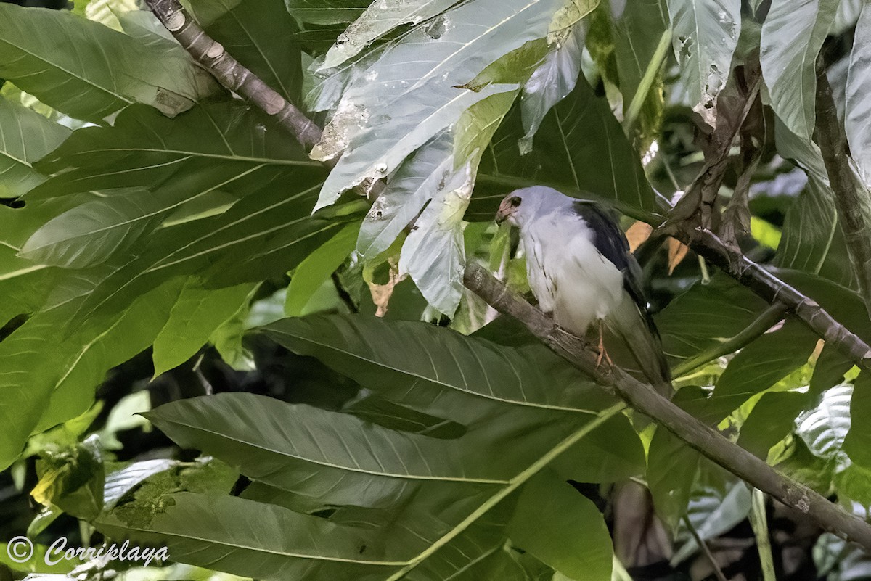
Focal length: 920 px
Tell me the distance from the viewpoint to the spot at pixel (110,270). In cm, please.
119.0 cm
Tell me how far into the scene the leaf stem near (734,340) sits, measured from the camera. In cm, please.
118.0 cm
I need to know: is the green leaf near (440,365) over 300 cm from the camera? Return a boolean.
False
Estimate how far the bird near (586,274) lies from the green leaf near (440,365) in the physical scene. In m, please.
0.214 m
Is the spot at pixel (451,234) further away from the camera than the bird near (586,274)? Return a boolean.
False
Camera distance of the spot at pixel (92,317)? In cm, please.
121.8 cm
